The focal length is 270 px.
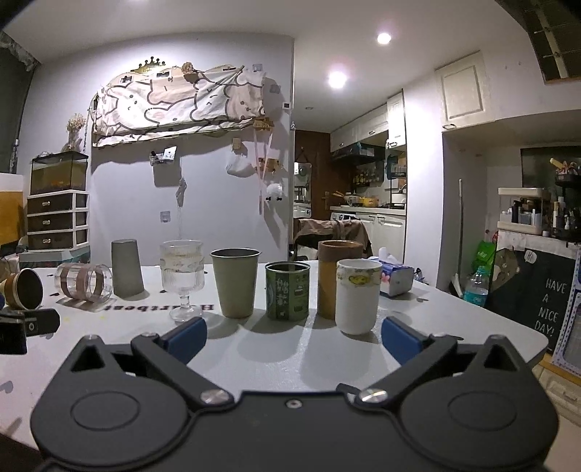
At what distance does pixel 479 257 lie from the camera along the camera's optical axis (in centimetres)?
162.5

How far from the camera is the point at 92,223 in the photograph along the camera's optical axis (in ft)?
3.717

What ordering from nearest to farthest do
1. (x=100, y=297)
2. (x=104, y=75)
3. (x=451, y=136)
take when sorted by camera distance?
(x=100, y=297), (x=104, y=75), (x=451, y=136)

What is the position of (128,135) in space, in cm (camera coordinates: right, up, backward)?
(-85.1, 58.6, -107.9)

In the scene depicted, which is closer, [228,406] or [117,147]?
[228,406]

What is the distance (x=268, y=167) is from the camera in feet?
4.366

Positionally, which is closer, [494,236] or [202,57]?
[202,57]

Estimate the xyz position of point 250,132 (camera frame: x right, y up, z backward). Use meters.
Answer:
(-0.239, 0.613, -1.276)

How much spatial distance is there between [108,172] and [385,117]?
229.4cm

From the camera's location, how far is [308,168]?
346.9cm

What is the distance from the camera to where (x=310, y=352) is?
31.9 centimetres

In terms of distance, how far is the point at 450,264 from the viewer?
1.683 m

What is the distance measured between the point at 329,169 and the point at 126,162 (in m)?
2.823

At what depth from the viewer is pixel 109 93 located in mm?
1006

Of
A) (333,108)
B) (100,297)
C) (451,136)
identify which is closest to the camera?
(100,297)

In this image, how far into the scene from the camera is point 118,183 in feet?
3.755

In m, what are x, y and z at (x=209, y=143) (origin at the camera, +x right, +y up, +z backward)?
(-0.441, 0.550, -1.244)

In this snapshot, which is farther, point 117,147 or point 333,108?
point 333,108

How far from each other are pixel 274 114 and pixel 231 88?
27.0 cm

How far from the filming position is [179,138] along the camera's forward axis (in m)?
1.196

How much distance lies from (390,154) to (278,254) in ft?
7.044

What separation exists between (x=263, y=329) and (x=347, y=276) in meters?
0.145

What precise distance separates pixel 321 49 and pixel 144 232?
154.6cm
